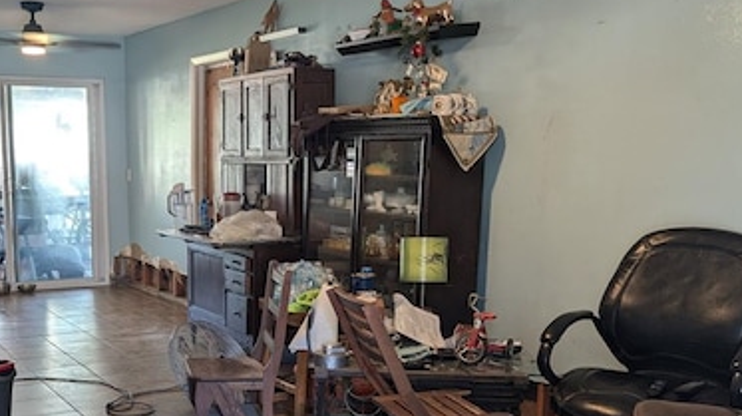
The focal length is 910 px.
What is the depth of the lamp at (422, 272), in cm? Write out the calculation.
Edges: (420, 236), (420, 305)
Physical size ~ 32.5 cm
Apparent size = 305 - 236 = 69 px
Depth = focal length * physical size / apparent size = 910 * 32.5 / 69 = 428.6 cm
